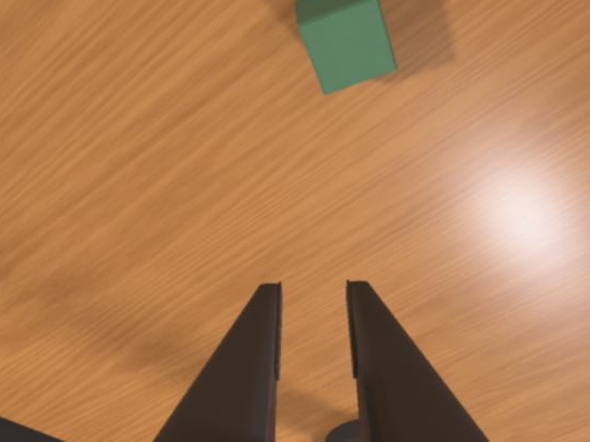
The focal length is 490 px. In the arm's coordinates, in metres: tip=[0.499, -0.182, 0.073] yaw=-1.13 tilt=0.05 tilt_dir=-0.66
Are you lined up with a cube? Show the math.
Cube: at (345, 34)
Where the gripper would land: (291, 32)
Gap right in the image: about 0.022 m
Gap up in the image: about 0.012 m
Image right, in the arm's axes = (cos(yaw), sin(yaw)) = (cos(-1.13), sin(-1.13)) = (0.427, -0.904)
Image up, in the arm's axes = (-sin(yaw), cos(yaw)) = (0.904, 0.427)
Move = gap right * image right + gap up * image up = 0.022 * (0.427, -0.904) + 0.012 * (0.904, 0.427) = (0.020, -0.015) m
New position = tip + move = (0.499, -0.182) + (0.020, -0.015) = (0.519, -0.197) m
Distance to move = sqrt(0.020^2 + (-0.015)^2) = 0.025 m
Lined up (within 0.02 m)? 0.025 >= 0.02, so no
